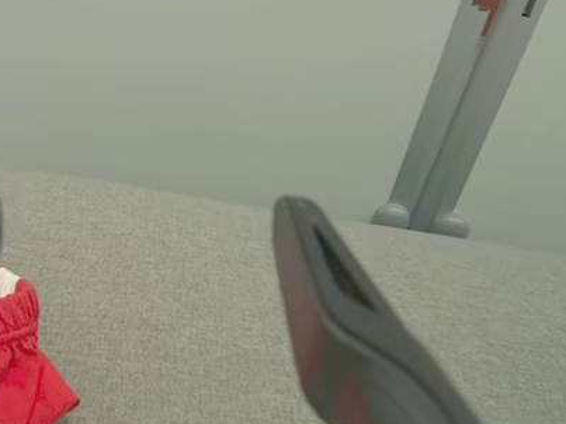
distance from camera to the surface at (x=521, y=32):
732 millimetres.
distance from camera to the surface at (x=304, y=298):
91 millimetres.
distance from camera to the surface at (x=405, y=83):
741 millimetres.
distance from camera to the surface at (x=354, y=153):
774 millimetres.
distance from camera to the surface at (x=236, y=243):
421 millimetres.
